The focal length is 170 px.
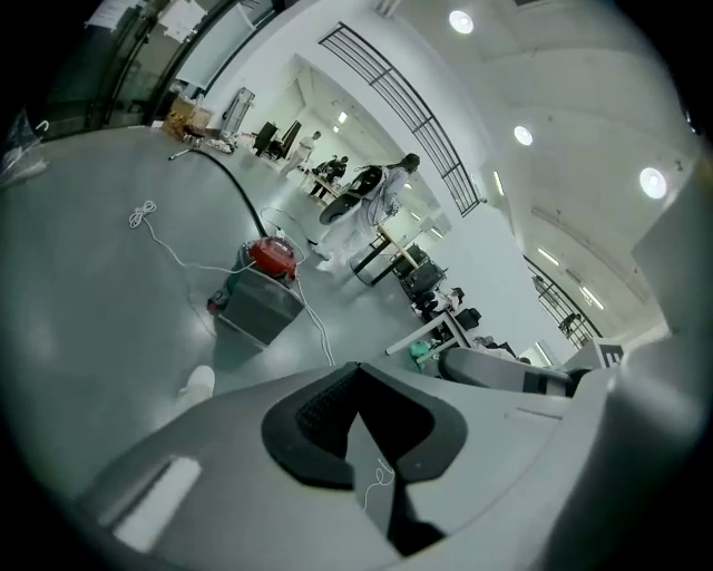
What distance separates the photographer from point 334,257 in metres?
2.07

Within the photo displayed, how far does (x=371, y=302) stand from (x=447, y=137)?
16.348 feet

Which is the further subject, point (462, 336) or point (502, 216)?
point (502, 216)

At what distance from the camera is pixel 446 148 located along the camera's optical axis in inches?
145.44

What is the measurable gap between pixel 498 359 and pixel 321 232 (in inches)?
110.88

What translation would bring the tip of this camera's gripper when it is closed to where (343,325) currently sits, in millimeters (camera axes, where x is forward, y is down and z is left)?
(1409, 334, 130)

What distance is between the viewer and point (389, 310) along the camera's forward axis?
2.64 metres

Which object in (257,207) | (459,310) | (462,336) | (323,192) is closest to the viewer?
(462,336)

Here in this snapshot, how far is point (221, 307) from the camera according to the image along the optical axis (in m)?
0.73

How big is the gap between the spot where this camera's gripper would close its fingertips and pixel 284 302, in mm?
633

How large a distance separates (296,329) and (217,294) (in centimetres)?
53.9

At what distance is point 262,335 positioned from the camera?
77.0cm

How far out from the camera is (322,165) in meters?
3.81

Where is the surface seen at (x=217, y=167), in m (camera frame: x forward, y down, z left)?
(1.488, -1.435, 1.730)

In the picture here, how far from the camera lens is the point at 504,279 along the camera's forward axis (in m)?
3.62

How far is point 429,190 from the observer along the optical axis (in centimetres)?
451.2

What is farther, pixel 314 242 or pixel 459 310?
pixel 459 310

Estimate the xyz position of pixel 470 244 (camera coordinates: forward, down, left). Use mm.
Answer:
(4612, -1195, -3544)

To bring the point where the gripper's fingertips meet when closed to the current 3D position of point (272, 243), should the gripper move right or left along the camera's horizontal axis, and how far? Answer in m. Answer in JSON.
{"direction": "left", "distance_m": 0.396}

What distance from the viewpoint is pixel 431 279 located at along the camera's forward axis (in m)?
4.28

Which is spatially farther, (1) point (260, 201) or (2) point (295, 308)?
(1) point (260, 201)

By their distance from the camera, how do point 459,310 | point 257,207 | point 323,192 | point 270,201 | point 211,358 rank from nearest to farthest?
point 211,358 → point 257,207 → point 270,201 → point 459,310 → point 323,192

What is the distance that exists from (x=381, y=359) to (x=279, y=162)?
21.689 feet

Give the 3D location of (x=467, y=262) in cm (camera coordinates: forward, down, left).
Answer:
(444.6, -60.4, -325.9)

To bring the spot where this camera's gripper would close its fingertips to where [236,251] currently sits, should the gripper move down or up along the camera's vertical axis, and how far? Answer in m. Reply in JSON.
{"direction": "up", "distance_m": 0.287}

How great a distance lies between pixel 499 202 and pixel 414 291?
17.582 feet

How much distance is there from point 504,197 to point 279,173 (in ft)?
25.64
